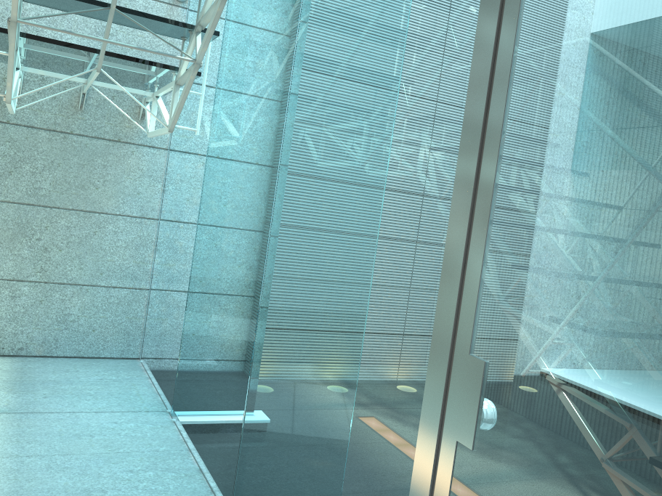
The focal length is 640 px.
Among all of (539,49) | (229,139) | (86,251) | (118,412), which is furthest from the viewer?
(86,251)

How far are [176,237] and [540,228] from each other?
98.3 inches

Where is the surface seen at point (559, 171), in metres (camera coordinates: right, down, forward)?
(0.33, -0.11, 0.91)

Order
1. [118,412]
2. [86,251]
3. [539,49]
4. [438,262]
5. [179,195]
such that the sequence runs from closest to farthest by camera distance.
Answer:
[539,49], [438,262], [118,412], [179,195], [86,251]

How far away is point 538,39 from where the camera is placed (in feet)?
3.19

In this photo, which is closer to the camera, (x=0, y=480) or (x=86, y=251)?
(x=0, y=480)

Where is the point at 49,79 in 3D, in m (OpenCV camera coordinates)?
(-1.47, -0.88, 3.38)

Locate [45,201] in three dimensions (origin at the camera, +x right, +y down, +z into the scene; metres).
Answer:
(-1.51, -0.25, 3.44)

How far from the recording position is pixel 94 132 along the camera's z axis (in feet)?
11.5

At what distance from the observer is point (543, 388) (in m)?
0.90

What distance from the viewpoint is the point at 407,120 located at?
1.31 m

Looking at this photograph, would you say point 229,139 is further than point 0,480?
Yes

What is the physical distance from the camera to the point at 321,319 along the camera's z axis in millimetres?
1587

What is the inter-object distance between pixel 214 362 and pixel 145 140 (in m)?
1.72

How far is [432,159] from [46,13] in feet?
9.51

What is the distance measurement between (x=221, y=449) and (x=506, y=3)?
5.58 ft

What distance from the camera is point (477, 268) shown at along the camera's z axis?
1.05 metres

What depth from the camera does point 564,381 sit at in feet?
2.84

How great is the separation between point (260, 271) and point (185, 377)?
93 centimetres

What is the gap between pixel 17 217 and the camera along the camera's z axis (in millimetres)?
3393

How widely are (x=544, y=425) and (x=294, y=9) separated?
1540mm

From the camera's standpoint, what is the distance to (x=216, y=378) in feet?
7.64

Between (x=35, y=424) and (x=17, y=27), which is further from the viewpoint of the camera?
(x=35, y=424)
